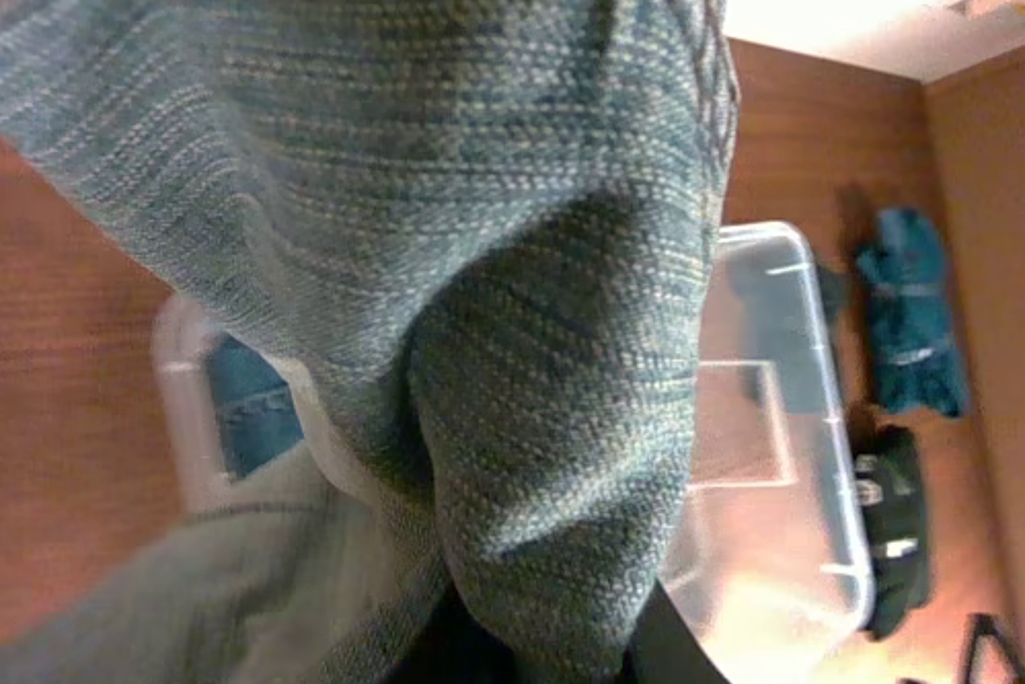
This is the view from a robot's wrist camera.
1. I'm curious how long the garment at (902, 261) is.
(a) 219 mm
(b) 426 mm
a
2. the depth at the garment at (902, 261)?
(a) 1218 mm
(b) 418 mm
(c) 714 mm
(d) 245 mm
c
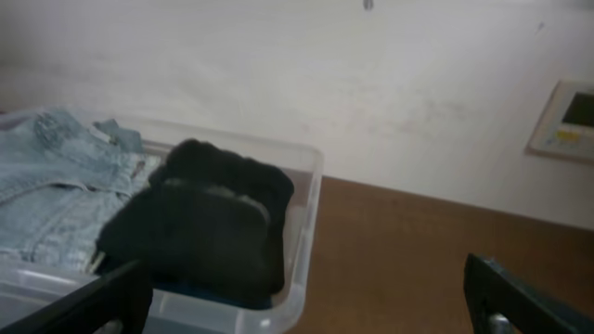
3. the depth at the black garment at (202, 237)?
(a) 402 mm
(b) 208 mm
b
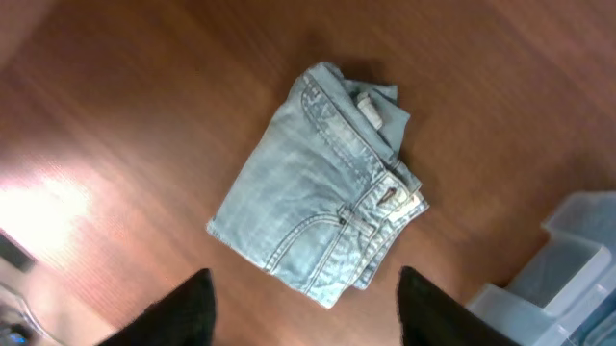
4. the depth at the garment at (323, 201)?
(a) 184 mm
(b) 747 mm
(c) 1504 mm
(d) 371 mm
d
